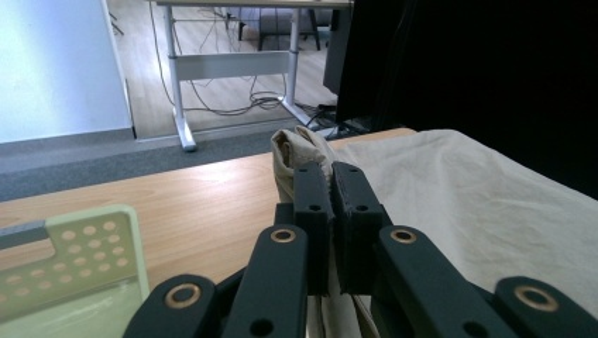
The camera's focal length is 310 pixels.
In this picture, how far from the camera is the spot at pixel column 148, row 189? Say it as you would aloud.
Forty-one centimetres
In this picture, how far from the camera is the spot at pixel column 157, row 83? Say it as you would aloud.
Two hundred forty-one centimetres
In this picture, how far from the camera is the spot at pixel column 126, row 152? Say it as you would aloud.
One hundred fifty-nine centimetres
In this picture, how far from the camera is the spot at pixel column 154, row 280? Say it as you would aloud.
Thirty centimetres
